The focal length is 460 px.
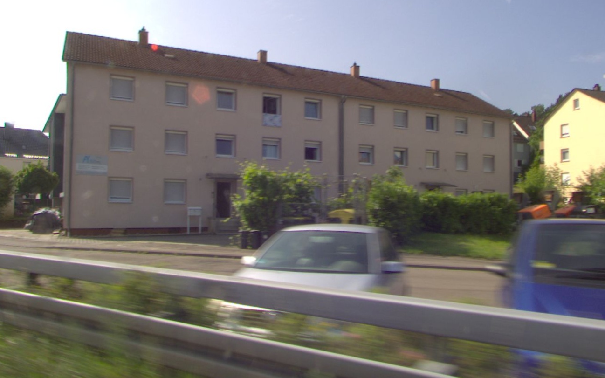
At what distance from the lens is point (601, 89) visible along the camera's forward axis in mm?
54734

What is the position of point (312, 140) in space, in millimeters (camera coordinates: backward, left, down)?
(-29153, -590, -2929)

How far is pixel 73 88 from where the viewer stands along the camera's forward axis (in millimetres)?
23212

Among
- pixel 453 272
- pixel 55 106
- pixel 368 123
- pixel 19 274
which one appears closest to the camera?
pixel 19 274

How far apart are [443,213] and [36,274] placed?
21.1 meters

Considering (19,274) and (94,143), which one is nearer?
(19,274)

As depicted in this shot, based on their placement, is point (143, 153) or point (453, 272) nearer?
point (453, 272)

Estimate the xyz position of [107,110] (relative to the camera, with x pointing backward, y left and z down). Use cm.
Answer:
(-2389, 1026, -395)

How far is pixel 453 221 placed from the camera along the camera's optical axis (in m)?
22.9

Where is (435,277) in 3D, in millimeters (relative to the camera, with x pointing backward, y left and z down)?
(-12261, -3534, 2257)

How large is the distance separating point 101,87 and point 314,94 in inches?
497

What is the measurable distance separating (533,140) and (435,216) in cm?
6332

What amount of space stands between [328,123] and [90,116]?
46.3ft

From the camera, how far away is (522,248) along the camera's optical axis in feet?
16.8

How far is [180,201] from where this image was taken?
2565 centimetres

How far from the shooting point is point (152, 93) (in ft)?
81.7

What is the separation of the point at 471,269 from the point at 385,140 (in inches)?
748

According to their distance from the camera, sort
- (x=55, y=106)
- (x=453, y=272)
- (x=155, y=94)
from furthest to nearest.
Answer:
(x=55, y=106) > (x=155, y=94) > (x=453, y=272)

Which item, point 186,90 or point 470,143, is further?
point 470,143

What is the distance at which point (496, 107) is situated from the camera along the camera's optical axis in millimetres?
38839

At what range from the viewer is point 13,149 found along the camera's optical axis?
69973mm

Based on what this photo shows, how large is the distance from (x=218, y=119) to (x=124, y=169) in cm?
593

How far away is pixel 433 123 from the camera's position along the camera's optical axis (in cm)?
3517
